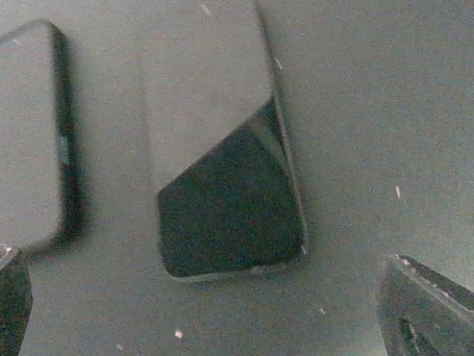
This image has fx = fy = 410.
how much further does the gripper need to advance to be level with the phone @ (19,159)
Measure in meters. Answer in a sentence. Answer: Ignoring sideways offset, the phone @ (19,159) is ahead of the fingertips along the gripper's pointing direction by 0.139 meters.
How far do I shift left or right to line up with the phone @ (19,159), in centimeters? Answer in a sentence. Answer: Laterally, the phone @ (19,159) lies away from the gripper tips by 11.0 centimeters to the left.
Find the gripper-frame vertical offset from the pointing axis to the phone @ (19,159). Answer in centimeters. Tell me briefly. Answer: It's 4.6 centimeters down.
